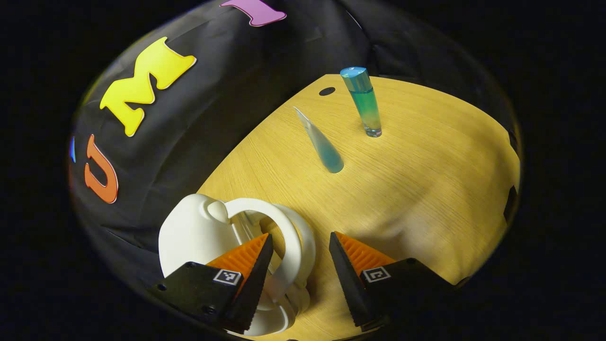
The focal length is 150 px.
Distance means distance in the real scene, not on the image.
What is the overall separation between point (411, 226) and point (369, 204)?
6.7 centimetres

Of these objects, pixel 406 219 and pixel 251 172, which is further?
pixel 251 172

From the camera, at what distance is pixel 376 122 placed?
203 millimetres

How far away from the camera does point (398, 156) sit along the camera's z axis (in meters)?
0.191

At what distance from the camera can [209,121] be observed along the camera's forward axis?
407 mm

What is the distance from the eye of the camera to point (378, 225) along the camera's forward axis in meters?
0.162

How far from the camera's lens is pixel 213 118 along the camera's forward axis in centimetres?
40.9

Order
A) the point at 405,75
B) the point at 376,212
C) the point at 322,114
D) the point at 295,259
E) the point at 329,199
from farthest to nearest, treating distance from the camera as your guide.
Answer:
the point at 405,75
the point at 322,114
the point at 329,199
the point at 376,212
the point at 295,259

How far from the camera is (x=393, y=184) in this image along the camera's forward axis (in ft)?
0.582

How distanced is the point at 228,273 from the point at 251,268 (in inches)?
0.71

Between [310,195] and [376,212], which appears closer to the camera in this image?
[376,212]

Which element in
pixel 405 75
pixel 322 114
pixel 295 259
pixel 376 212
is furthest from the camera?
pixel 405 75

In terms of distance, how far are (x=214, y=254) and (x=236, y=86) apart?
0.511 meters

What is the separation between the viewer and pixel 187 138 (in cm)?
39.0

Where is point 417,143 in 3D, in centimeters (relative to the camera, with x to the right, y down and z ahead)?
(18.0, -5.2, 18.1)

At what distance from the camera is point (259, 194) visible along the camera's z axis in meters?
0.295

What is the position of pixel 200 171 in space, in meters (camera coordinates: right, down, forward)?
(-0.379, -0.005, 0.478)

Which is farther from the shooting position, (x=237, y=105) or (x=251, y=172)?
(x=237, y=105)

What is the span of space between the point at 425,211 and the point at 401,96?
0.873 ft

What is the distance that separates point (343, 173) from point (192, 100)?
496 millimetres

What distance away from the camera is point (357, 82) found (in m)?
0.147

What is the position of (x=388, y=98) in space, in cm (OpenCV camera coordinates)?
(18.8, -18.2, 24.9)

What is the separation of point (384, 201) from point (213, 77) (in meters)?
0.564
